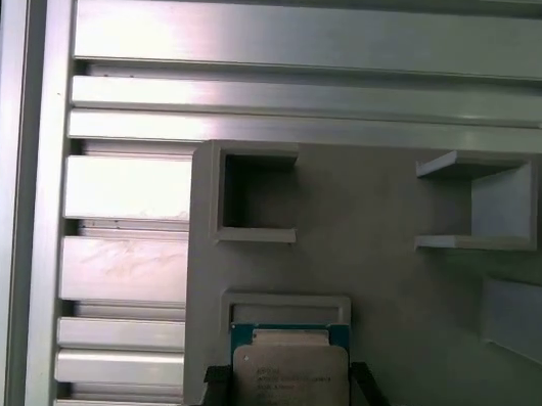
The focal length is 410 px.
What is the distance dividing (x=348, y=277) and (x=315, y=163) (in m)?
0.06

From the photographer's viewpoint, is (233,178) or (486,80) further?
(486,80)

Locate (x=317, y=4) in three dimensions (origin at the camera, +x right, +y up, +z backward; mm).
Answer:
(24, 101, -210)

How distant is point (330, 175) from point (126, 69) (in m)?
0.12

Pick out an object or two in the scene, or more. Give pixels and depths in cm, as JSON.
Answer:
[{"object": "tray", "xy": [400, 278], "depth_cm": 19.2}, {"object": "cpu", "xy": [289, 401], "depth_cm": 14.4}]

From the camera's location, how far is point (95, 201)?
198mm

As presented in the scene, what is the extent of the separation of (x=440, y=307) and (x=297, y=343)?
0.08 metres

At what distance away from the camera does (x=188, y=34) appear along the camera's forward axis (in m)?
0.20

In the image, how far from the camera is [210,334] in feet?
0.61

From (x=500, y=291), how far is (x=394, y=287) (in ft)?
0.15

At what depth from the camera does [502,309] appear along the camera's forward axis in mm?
180

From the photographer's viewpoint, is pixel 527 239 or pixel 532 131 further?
pixel 532 131

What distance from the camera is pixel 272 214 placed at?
7.59 inches

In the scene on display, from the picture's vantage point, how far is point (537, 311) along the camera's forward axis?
0.16 metres

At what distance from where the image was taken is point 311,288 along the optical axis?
0.625 ft

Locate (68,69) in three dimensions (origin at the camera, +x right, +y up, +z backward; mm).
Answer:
(-101, 67, -202)

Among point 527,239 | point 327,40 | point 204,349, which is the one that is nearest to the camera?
point 527,239

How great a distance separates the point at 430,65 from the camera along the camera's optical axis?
20.7 centimetres
